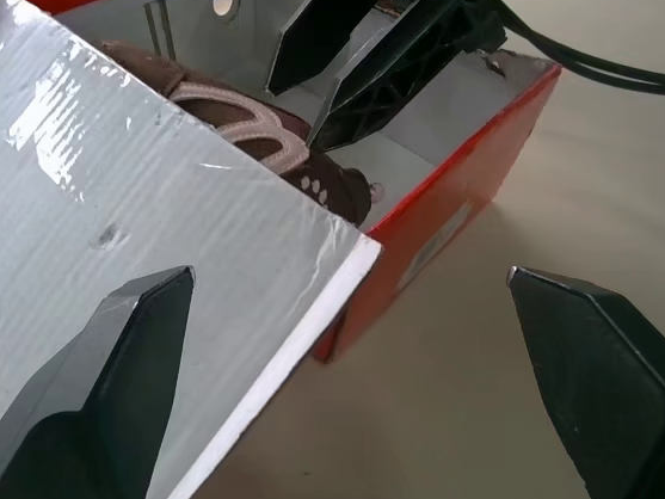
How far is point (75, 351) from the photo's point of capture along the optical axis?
0.07 m

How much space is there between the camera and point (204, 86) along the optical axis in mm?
161

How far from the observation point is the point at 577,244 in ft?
0.67

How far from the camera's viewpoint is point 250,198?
0.370 feet

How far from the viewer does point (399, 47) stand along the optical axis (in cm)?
15.1

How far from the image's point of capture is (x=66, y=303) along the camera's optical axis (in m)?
0.12

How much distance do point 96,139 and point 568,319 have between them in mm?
126

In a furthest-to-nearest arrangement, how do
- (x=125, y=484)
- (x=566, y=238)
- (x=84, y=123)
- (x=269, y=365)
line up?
(x=566, y=238), (x=84, y=123), (x=269, y=365), (x=125, y=484)

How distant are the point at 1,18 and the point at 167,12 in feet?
0.28

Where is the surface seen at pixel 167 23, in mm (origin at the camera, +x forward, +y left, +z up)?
(233, 82, 113)

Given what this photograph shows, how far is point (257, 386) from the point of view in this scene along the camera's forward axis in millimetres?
98

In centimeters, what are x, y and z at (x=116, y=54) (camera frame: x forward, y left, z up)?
(16.6, 7.7, 7.0)

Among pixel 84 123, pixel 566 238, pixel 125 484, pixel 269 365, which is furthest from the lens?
pixel 566 238

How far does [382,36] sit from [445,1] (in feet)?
0.07

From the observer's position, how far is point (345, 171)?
161 mm

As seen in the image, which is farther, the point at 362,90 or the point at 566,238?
the point at 566,238

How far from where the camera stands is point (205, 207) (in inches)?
4.52

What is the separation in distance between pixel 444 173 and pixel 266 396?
0.08 meters

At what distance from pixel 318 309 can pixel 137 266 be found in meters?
0.05

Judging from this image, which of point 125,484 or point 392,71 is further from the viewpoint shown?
point 392,71

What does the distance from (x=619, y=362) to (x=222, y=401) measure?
0.07 meters

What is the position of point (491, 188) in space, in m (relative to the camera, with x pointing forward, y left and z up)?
(0.202, -0.067, 0.026)

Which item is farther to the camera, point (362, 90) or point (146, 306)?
point (362, 90)
